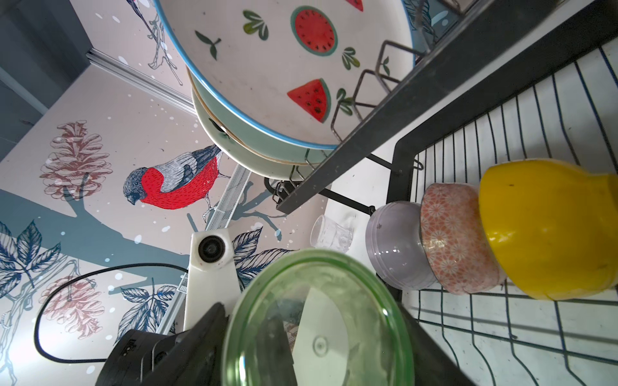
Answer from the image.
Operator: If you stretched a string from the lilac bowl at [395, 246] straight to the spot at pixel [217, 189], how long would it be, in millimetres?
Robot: around 676 mm
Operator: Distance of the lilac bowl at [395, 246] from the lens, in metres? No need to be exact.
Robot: around 0.26 m
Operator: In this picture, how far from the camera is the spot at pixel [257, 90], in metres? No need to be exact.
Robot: around 0.15 m
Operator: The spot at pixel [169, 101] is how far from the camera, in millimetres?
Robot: around 783 mm
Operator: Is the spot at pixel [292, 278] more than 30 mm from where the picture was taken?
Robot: yes
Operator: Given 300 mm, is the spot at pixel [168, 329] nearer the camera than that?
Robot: no
